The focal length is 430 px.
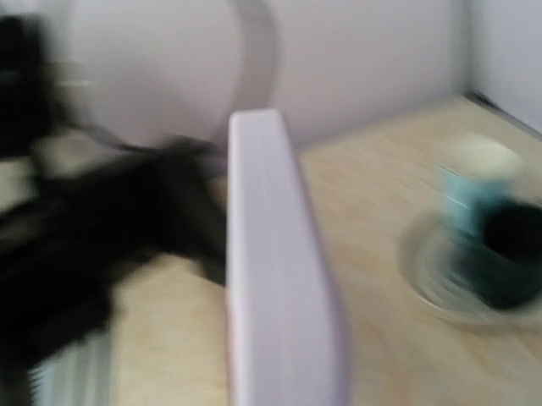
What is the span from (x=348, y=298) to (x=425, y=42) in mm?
567

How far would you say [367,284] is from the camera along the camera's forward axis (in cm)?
49.8

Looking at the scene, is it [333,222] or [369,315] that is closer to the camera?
[369,315]

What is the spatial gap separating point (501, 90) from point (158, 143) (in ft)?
2.178

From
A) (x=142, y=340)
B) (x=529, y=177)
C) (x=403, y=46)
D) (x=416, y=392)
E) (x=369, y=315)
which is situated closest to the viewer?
(x=416, y=392)

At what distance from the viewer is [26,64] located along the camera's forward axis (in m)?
0.138

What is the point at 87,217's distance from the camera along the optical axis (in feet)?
0.574

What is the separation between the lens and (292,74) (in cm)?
76.8

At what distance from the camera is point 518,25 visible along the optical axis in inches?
25.50

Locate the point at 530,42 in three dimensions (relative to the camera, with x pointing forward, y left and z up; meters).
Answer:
(0.636, -0.445, 0.271)

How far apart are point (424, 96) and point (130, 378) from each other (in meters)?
0.758

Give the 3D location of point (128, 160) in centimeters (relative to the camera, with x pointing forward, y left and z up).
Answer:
(18.3, 6.0, 1.9)

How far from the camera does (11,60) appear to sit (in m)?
0.133

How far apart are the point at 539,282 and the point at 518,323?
0.191ft

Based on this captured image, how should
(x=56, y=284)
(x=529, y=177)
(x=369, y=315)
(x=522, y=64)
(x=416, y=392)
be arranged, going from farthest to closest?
(x=522, y=64) > (x=529, y=177) > (x=369, y=315) > (x=416, y=392) > (x=56, y=284)

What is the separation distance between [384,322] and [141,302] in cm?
32.2

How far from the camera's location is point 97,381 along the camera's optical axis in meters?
0.475

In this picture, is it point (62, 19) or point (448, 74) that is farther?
point (448, 74)

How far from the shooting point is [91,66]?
0.675 metres

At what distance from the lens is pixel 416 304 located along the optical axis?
0.455 m

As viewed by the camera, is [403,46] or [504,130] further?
[403,46]

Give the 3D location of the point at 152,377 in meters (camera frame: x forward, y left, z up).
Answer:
(0.465, 0.130, -0.199)

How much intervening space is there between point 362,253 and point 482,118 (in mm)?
401
